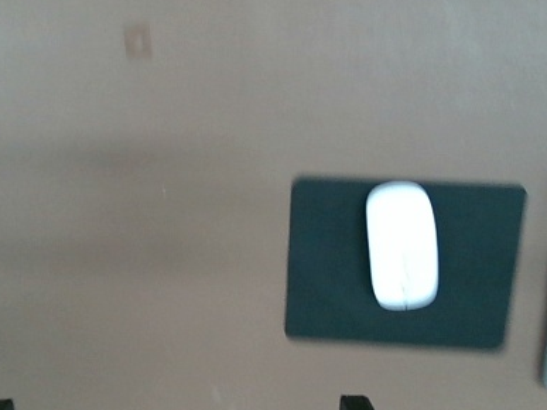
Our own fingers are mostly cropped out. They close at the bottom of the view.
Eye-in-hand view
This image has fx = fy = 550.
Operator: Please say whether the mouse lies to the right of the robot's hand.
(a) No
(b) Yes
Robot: b
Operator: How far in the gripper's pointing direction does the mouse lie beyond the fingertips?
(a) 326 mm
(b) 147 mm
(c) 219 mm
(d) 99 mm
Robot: a
